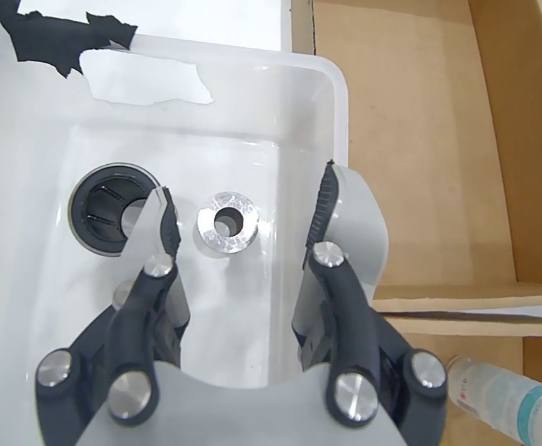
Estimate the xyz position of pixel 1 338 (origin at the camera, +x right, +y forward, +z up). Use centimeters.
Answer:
(-17.5, 18.8, -7.6)

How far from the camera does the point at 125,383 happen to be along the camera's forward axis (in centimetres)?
6.0

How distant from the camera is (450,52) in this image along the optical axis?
0.945ft

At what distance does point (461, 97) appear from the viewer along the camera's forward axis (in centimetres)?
28.4

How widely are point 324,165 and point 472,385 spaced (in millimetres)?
196

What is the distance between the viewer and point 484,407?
211 millimetres

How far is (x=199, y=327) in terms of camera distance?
0.744 feet

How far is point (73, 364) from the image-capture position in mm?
69

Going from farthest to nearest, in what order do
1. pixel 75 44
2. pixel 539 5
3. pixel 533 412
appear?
pixel 539 5
pixel 533 412
pixel 75 44

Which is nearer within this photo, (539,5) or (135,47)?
(135,47)

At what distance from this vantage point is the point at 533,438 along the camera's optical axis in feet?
0.579

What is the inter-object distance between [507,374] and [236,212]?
0.215 m

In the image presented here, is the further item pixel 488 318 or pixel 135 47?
pixel 488 318

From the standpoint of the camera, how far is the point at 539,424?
173mm

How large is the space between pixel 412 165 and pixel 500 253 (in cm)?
11.1

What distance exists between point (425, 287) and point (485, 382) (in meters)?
0.072

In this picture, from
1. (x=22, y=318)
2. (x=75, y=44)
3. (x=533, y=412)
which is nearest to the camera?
(x=75, y=44)

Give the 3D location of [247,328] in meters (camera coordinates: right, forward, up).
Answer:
(-0.018, 0.233, -0.079)

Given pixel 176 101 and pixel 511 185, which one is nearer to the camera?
pixel 176 101

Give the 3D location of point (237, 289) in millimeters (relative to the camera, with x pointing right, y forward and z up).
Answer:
(-27, 234, -50)

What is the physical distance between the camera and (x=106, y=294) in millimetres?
217

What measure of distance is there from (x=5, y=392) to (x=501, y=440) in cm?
37.8

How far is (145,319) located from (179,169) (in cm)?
17.7
